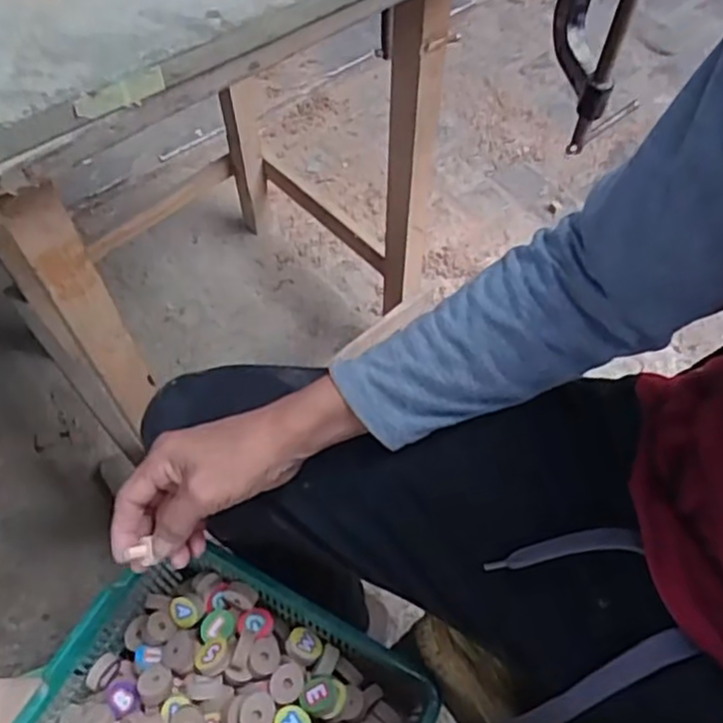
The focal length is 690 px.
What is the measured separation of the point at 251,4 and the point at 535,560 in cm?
37.3

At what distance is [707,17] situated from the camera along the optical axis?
5.349 ft

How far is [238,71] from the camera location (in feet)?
1.355

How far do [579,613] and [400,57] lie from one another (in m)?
0.548

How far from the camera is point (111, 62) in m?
0.372

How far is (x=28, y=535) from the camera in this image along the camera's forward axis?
39.83 inches

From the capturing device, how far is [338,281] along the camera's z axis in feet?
4.156

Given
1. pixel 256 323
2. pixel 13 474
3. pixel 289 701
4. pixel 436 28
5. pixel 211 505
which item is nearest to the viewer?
pixel 211 505

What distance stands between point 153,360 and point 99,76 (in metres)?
0.834

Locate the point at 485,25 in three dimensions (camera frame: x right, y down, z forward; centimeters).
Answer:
(29.2, -79.6, 160.5)

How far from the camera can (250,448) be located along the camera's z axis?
44.9 centimetres

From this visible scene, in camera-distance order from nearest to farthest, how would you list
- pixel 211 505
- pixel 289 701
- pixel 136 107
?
pixel 136 107
pixel 211 505
pixel 289 701

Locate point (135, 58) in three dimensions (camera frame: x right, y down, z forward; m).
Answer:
(-0.125, -0.168, 0.372)

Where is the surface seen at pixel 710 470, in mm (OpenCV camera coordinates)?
(191, 60, 382)

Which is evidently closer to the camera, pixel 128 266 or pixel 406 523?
pixel 406 523

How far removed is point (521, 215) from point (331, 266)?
38.6cm

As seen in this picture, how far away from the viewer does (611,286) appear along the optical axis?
0.411 meters

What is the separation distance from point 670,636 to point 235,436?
0.907ft

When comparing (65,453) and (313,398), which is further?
(65,453)

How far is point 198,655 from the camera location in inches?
23.07

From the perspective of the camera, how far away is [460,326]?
1.478ft

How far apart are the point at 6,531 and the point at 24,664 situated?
0.194 m

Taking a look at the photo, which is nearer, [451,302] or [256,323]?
[451,302]
